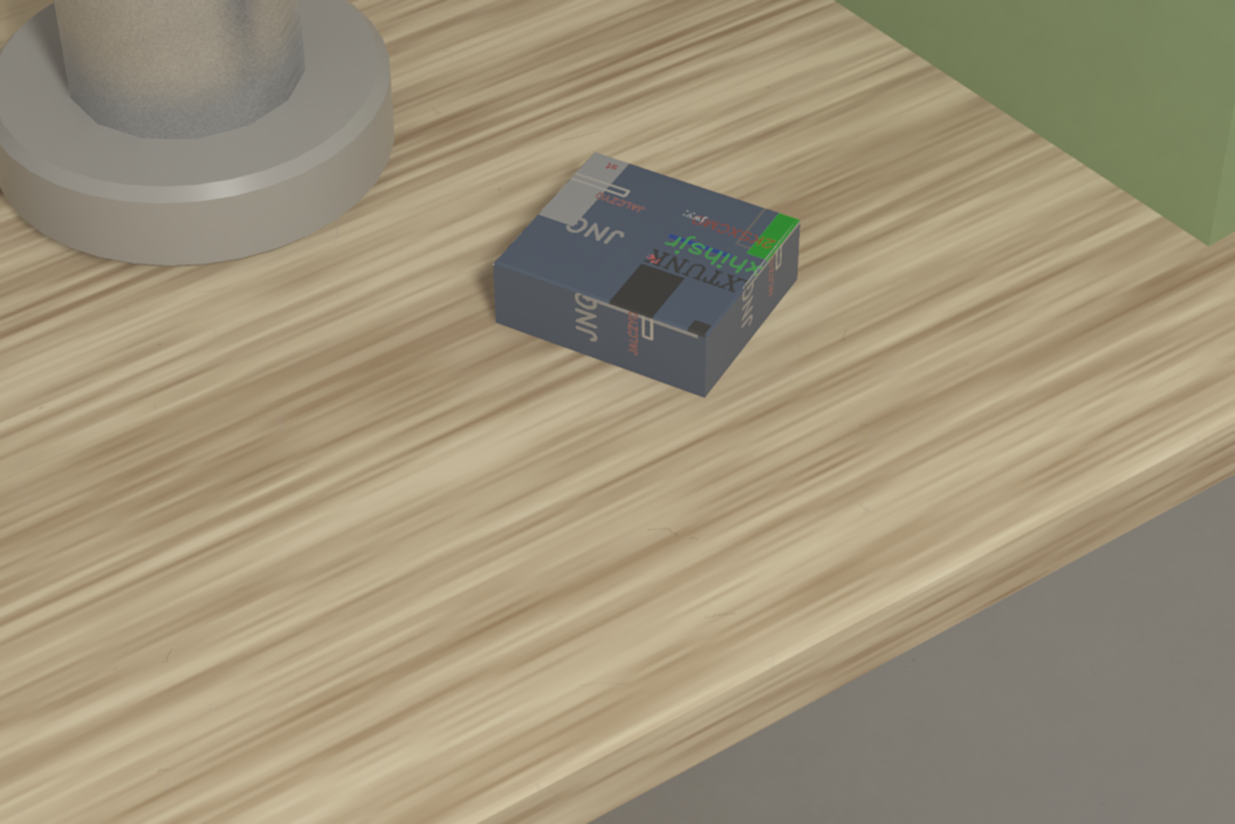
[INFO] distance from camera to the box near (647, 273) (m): 0.92
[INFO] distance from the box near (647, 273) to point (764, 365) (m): 0.05
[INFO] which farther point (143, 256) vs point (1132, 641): point (1132, 641)
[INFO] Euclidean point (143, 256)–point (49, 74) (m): 0.08
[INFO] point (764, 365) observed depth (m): 0.92
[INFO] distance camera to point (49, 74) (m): 0.99
